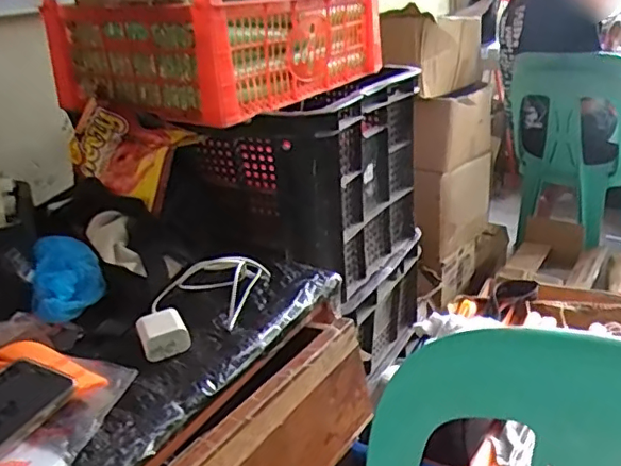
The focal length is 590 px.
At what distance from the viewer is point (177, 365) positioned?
584 mm

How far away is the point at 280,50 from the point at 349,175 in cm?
19.7

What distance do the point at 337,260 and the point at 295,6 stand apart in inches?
14.13

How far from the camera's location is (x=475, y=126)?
1.61 metres

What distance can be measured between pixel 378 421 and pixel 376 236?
1.351 ft

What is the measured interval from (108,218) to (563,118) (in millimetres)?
1631

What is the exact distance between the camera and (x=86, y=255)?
0.67 m

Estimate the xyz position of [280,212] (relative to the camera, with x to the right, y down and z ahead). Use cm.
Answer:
(-4.1, -2.8, 81.6)

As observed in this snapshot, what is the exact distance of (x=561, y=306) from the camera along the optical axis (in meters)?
1.19

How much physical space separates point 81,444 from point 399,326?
677 millimetres

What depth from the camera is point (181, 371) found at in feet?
1.90

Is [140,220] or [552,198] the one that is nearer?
[140,220]

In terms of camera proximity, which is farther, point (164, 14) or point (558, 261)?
point (558, 261)

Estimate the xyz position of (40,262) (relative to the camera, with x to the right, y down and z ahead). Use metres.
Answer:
(-0.288, 0.031, 0.649)

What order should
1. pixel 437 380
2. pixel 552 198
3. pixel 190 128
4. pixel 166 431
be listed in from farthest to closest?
pixel 552 198
pixel 190 128
pixel 437 380
pixel 166 431

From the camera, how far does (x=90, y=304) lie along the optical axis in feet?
2.09

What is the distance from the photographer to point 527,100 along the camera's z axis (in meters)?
1.95

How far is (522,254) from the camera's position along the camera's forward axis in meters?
1.96

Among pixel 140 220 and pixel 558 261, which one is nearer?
pixel 140 220

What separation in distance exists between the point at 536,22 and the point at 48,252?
1812 millimetres

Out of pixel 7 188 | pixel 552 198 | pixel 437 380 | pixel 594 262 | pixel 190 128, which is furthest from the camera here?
pixel 552 198

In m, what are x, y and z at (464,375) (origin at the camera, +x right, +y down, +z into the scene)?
(0.150, 0.138, 0.576)

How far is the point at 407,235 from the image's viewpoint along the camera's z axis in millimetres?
1037
